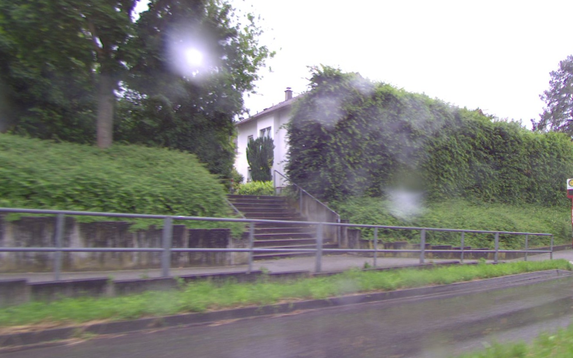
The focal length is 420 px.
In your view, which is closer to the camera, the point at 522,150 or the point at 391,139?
the point at 391,139

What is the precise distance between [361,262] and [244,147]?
31.7 meters

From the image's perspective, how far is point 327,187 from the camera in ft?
44.3

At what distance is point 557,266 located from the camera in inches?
451

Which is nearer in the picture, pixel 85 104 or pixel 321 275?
pixel 321 275

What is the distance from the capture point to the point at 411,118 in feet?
49.3

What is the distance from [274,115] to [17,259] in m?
28.0

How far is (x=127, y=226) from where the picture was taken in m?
8.67

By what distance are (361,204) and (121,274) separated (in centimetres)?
720

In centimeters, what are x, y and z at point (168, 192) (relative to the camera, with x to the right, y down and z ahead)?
(-255, 30, 958)

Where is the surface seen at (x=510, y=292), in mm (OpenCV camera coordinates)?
(5869, 2859, 10297)

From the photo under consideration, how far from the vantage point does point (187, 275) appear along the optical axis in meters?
7.09

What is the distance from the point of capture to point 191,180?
32.4ft

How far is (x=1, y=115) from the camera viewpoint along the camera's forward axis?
1369 cm

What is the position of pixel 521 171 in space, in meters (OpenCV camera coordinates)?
(12.60, -0.41, 21.31)

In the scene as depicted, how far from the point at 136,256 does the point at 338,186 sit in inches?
277

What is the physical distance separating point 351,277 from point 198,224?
3571 mm

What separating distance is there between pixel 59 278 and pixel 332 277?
180 inches

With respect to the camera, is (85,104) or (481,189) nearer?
(85,104)

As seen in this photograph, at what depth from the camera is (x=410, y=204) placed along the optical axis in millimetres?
13303

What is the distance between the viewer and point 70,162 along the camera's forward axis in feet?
29.6

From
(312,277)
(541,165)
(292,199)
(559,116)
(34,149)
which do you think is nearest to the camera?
(312,277)

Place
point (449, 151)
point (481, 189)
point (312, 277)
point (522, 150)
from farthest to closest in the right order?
1. point (522, 150)
2. point (481, 189)
3. point (449, 151)
4. point (312, 277)
